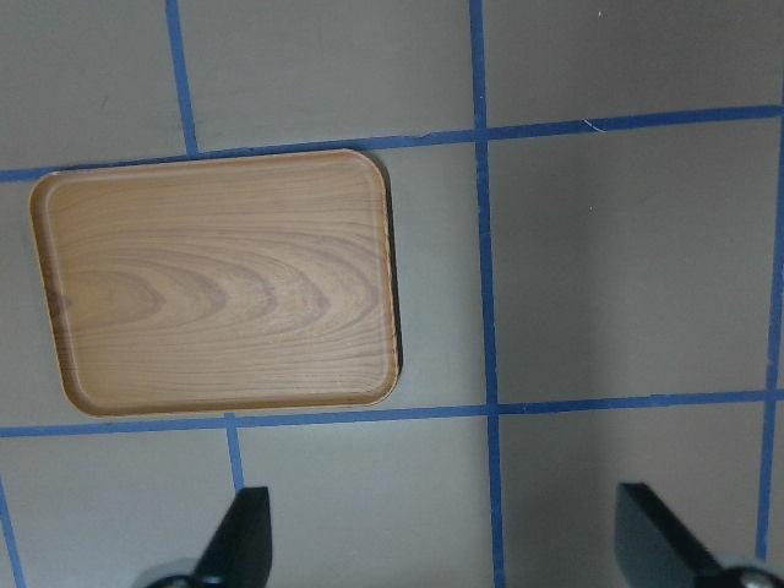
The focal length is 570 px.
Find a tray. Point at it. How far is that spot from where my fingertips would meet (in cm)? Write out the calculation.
Where the fingertips would meet: at (439, 499), depth ≈ 16.0 cm
Tray: at (222, 284), depth ≈ 50.5 cm
Ahead = object depth − fingertip depth = 50.5 − 16.0 = 34.5 cm
Right of the fingertips ≈ -16.6 cm
Down from the fingertips ≈ -6.8 cm
Total distance = √(ahead² + right² + down²) = √(34.5² + (-16.6)² + (-6.8)²) = 38.9 cm
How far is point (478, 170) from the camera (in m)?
0.474
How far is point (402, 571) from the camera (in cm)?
55.6
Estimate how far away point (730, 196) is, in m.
0.467
